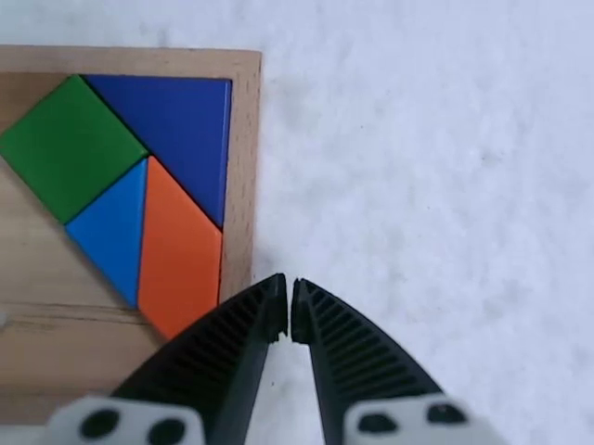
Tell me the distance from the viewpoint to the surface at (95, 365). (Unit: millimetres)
142 mm.
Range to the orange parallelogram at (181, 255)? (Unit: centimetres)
14.1 cm.
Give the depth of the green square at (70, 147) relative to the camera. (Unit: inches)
5.6 in.
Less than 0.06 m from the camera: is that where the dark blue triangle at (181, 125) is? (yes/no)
No.
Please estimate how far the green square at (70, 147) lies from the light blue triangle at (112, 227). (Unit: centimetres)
3.1 cm.
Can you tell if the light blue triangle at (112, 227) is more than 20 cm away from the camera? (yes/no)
No.
